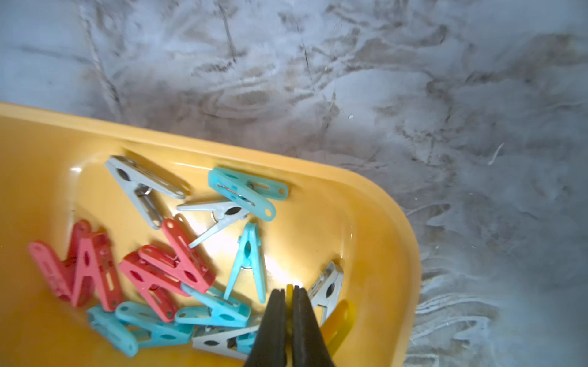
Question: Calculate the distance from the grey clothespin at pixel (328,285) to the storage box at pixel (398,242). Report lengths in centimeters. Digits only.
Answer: 7.2

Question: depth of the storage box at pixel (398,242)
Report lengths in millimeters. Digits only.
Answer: 99

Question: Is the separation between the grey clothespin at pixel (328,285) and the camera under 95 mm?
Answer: No.

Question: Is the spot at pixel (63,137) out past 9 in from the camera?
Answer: No.

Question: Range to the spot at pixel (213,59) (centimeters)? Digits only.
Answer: 14.8

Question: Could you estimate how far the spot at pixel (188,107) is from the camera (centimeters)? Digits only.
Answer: 15.2

